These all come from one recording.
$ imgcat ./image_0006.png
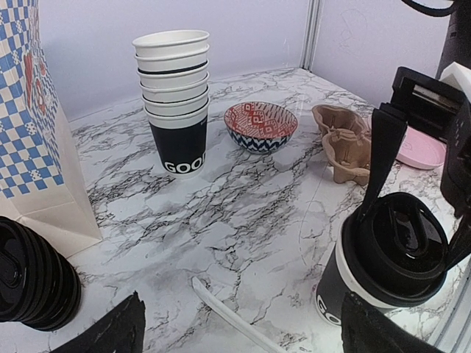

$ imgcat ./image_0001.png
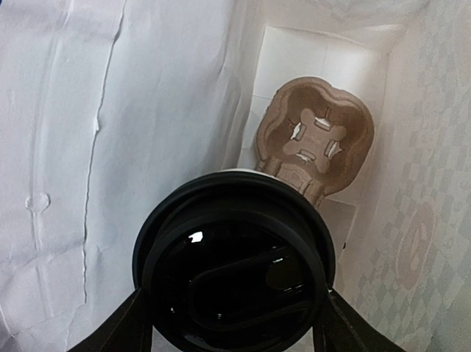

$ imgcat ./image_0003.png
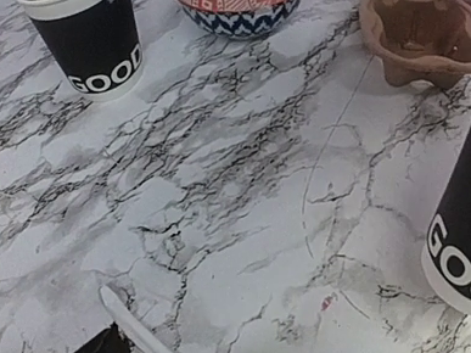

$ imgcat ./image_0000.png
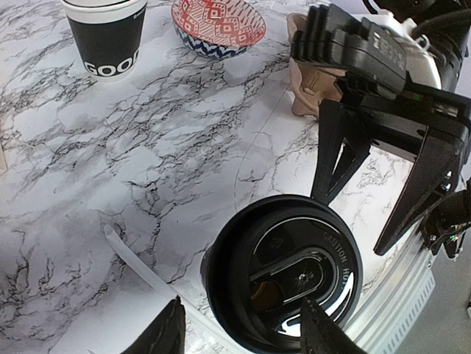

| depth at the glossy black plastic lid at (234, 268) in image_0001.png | 83 millimetres |
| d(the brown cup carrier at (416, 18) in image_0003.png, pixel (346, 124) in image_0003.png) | 124 millimetres |
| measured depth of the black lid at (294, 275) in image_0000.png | 111 millimetres |
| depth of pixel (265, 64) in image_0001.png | 280 millimetres |
